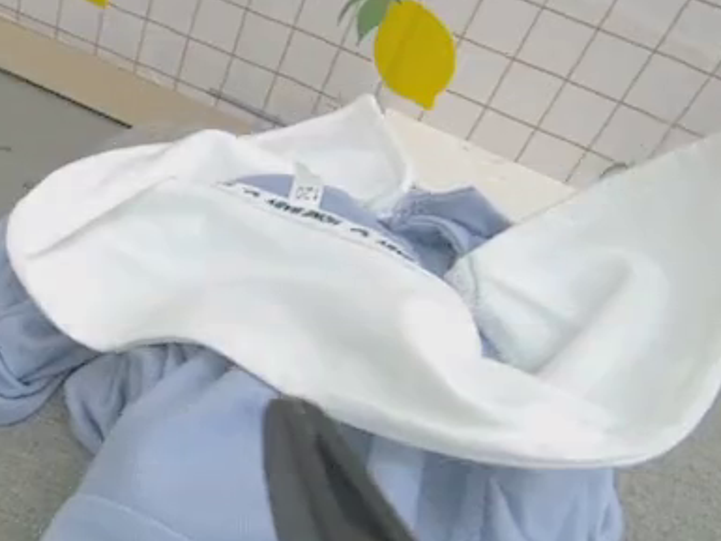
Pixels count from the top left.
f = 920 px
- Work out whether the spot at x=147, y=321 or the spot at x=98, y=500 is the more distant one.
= spot at x=147, y=321
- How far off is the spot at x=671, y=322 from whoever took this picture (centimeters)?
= 26.5
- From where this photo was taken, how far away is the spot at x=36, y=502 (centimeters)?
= 26.6
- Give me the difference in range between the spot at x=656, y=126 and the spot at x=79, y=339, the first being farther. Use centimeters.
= 68.3
